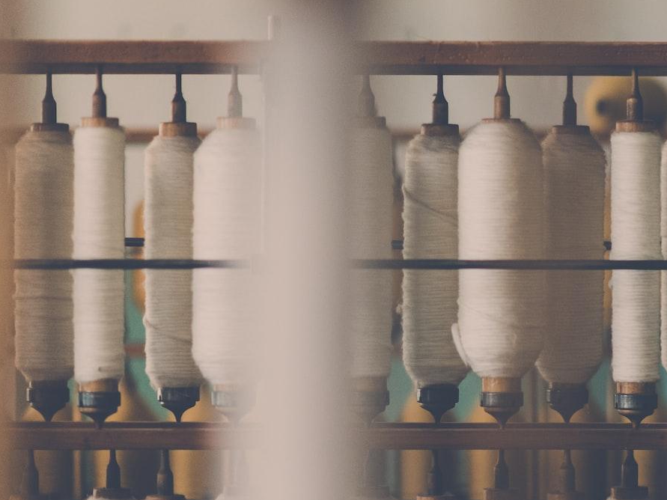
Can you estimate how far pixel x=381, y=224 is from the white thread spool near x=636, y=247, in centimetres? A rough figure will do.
about 25 cm
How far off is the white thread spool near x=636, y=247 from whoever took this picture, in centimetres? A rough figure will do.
about 152 cm
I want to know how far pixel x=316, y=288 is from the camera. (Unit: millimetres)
about 1417 mm
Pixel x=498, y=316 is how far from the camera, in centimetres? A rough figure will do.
about 151 cm
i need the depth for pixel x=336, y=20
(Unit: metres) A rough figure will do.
about 1.41 m
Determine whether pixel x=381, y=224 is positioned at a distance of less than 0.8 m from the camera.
no
